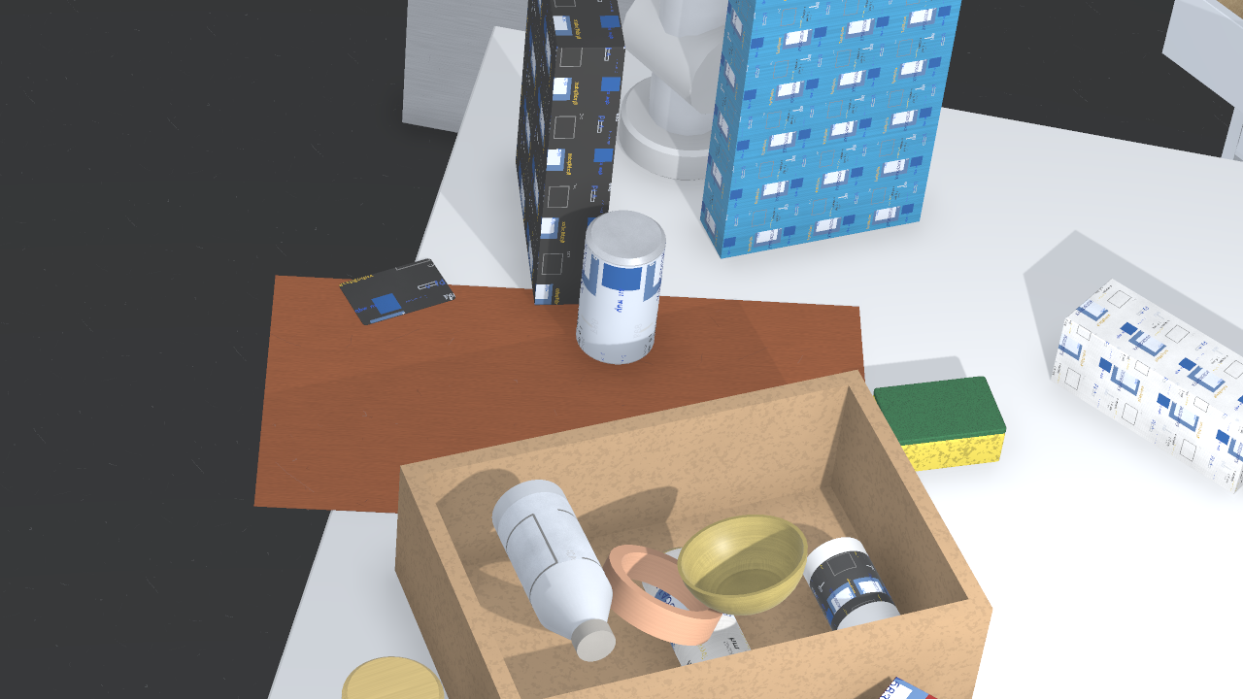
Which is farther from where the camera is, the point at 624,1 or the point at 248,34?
the point at 248,34

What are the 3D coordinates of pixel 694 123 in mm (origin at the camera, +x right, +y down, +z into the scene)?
(64, -199, 3080)

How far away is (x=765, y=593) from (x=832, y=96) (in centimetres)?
53.5

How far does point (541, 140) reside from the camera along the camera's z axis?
113.85 inches

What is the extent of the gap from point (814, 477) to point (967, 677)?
9.78 inches

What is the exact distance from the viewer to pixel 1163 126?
4.532 m

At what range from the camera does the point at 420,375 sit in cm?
290.1

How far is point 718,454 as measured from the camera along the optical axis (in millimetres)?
2766

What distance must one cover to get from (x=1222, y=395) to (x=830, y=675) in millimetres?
470

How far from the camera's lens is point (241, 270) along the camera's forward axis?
4.206 meters

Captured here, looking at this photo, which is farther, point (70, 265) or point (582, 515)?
point (70, 265)

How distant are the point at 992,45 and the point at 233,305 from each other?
1112mm

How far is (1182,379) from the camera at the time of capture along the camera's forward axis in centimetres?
286.3

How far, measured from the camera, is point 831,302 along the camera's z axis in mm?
3003

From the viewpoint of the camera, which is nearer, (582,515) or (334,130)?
(582,515)

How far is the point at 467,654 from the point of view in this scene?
2577 mm

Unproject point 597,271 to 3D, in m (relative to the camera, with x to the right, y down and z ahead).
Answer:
(-0.019, -0.064, 2.858)
